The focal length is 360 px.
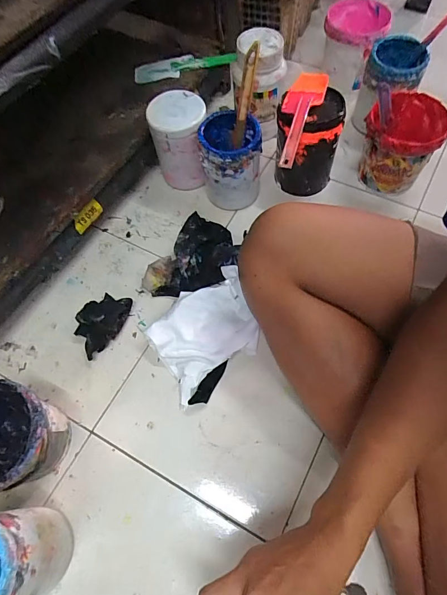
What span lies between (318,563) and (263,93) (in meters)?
0.704

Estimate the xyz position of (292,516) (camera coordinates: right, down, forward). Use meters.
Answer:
(0.091, 0.288, 0.464)

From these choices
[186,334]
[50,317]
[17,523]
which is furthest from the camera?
[50,317]

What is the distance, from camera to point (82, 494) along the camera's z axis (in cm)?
49.8

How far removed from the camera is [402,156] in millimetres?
593

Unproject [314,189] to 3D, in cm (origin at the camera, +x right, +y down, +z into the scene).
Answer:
(18.0, -21.3, 71.1)

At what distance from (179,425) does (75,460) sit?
15.6 cm

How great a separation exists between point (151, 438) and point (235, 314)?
0.737 feet

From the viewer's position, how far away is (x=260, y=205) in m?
0.699

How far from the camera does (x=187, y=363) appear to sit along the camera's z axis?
0.543 meters

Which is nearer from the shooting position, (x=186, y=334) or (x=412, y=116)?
(x=186, y=334)

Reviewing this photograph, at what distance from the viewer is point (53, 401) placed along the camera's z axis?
1.828 ft

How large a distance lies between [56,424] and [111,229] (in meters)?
0.363

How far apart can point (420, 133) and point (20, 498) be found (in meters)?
0.857

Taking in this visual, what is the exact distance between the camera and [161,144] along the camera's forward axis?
2.099 feet

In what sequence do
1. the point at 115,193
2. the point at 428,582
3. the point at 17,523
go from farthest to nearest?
1. the point at 115,193
2. the point at 17,523
3. the point at 428,582

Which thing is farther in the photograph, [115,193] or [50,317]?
[115,193]

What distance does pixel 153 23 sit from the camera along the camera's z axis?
76.0 cm

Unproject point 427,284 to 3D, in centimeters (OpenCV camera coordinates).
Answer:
(22.2, -1.4, 38.9)

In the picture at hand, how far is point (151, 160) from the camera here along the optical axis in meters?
0.721

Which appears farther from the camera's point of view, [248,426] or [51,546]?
[248,426]

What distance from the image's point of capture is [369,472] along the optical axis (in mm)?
315

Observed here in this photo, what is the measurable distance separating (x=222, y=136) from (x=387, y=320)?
0.424 meters
